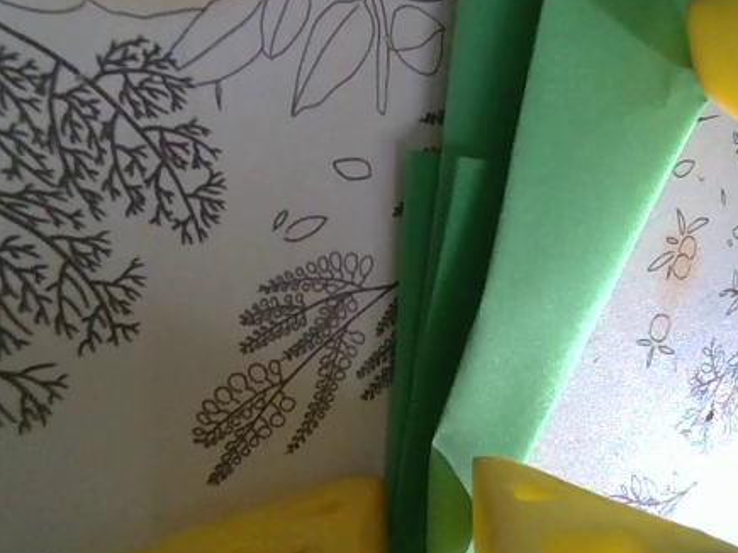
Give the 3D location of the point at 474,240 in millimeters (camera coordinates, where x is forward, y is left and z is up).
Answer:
(94, -15, 5)

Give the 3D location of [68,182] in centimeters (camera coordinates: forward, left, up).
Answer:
(7.2, 3.2, 1.0)

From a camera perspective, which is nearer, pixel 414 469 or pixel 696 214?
pixel 414 469

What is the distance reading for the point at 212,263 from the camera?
8.0 cm

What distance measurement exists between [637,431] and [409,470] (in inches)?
2.06

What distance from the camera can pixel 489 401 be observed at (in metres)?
0.099

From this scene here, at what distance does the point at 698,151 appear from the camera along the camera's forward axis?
0.123 metres

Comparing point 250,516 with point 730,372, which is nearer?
point 250,516

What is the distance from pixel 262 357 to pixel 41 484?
0.089 ft

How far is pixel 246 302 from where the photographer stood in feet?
0.271

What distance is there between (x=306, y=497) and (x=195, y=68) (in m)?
0.053

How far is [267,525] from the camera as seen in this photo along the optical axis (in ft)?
0.250

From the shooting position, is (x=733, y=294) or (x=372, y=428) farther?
(x=733, y=294)

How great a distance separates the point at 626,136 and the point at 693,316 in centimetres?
4.6

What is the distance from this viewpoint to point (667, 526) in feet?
0.229

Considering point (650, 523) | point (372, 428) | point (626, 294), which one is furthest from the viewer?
point (626, 294)

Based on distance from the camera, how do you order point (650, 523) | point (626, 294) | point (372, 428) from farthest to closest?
point (626, 294) → point (372, 428) → point (650, 523)

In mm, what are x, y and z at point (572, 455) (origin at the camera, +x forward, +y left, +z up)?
(114, -36, -31)

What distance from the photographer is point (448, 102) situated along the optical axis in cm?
9.1

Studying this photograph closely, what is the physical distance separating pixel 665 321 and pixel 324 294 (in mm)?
72

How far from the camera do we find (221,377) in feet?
0.269

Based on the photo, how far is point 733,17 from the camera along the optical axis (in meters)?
0.086
